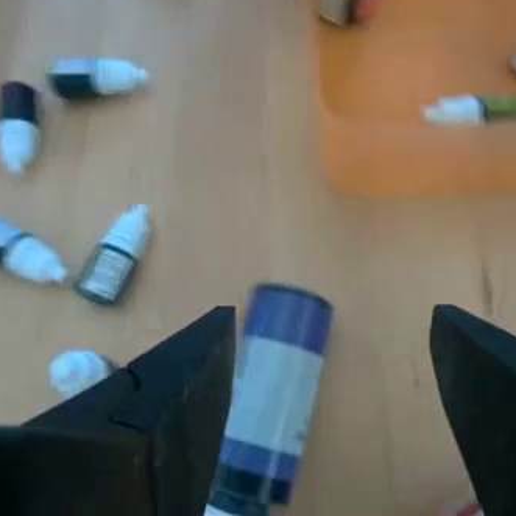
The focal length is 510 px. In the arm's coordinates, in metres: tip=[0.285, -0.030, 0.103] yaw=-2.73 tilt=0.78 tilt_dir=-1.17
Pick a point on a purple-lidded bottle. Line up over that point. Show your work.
Purple-lidded bottle: pixel (273, 392)
Where the gripper would land: (301, 386)
Gap right in the picture: about -0.010 m
Gap up in the picture: about -0.002 m
Picture right, in the arm's axes = (cos(yaw), sin(yaw)) = (cos(-2.73), sin(-2.73)) = (-0.916, -0.400)
Picture up, in the arm's axes = (-sin(yaw), cos(yaw)) = (0.400, -0.916)
Move = gap right * picture right + gap up * picture up = -0.010 * (-0.916, -0.400) + (-0.002) * (0.400, -0.916) = (0.008, 0.006) m
Target = tip + move = (0.285, -0.030) + (0.008, 0.006) = (0.293, -0.024) m
Distance to move = sqrt(0.008^2 + 0.006^2) = 0.010 m
Lined up to begin with (within 0.02 m)? 0.010 < 0.02, so yes
